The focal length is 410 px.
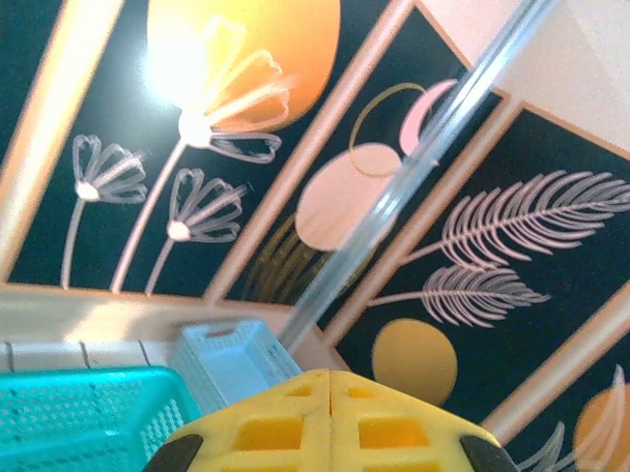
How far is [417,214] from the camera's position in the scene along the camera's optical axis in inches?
32.66

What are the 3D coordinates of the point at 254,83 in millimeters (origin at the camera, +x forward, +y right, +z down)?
(558, -82, -207)

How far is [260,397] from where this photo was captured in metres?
0.08

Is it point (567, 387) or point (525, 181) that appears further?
point (525, 181)

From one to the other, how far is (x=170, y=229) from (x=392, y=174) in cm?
44.9

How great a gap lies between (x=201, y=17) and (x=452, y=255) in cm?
56.6

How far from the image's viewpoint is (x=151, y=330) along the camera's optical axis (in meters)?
0.75

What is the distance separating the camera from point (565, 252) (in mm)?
642

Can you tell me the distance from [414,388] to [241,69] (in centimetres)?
62.7

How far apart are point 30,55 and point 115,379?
1.280 ft

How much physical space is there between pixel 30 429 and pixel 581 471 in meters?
0.75

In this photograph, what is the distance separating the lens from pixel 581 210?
2.087 ft

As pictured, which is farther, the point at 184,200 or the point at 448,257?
the point at 448,257

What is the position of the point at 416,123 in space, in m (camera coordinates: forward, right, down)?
(0.781, 0.193, -0.214)

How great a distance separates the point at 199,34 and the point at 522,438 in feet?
2.44

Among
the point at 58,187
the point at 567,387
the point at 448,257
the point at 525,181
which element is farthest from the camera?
the point at 448,257

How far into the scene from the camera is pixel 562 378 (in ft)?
2.02

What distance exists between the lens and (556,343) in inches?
24.73

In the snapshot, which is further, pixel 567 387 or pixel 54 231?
pixel 567 387

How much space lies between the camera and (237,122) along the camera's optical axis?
583 mm

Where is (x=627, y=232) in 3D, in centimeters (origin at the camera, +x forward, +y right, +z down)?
(59.2, 46.0, -0.5)

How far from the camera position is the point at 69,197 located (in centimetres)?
51.9

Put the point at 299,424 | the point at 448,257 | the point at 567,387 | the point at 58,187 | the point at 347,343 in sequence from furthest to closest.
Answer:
the point at 347,343
the point at 448,257
the point at 567,387
the point at 58,187
the point at 299,424
